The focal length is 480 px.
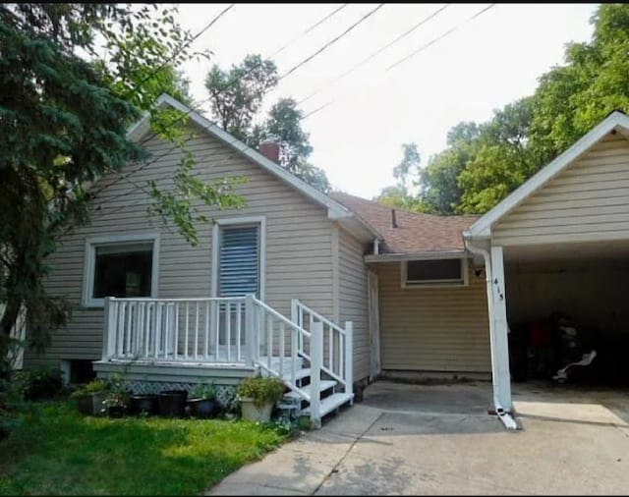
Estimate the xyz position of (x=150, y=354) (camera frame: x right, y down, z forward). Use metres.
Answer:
(-2.48, 1.60, 7.23)

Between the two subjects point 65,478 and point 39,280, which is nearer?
point 65,478

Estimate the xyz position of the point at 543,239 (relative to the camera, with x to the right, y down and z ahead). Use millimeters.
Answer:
(3254, -133, 6777)

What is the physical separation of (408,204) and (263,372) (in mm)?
30472

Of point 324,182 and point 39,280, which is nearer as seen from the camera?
point 39,280

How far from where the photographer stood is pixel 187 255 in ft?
29.2

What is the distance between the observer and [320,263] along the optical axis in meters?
8.02

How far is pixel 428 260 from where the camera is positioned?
10.4 metres

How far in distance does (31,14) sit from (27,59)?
1.20 meters

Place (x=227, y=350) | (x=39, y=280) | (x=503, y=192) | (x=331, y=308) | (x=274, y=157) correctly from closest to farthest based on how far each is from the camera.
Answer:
(x=39, y=280) → (x=227, y=350) → (x=331, y=308) → (x=274, y=157) → (x=503, y=192)

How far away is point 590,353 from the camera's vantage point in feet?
32.8

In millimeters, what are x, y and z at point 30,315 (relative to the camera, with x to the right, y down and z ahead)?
(-3293, 782, 5527)

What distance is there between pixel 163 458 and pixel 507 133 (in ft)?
87.8

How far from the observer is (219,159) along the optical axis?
29.5 ft

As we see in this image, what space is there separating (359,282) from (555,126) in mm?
11865

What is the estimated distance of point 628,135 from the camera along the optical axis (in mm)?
6469

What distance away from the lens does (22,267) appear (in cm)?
546

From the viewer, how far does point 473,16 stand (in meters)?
5.52

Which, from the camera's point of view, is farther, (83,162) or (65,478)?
(83,162)

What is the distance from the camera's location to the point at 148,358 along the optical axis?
7188 mm

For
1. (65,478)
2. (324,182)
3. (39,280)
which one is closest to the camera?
(65,478)

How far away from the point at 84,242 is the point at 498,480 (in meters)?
8.78

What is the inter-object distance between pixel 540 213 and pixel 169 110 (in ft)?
21.0
